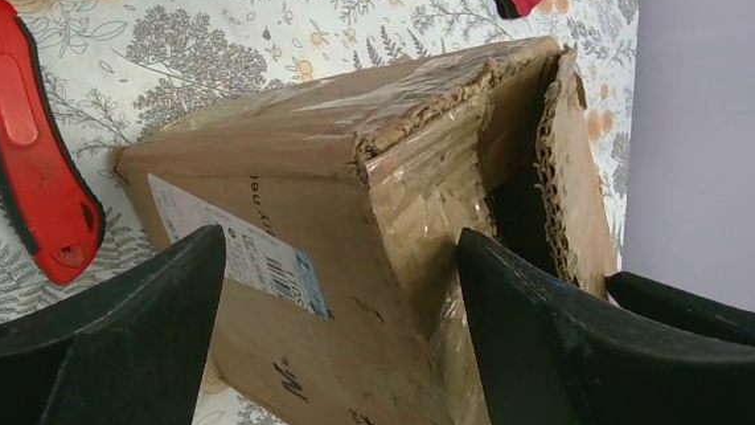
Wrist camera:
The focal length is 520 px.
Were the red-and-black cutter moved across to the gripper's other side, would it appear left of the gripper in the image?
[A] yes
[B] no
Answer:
[B] no
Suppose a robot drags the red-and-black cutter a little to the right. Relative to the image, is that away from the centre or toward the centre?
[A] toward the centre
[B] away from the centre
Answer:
[A] toward the centre
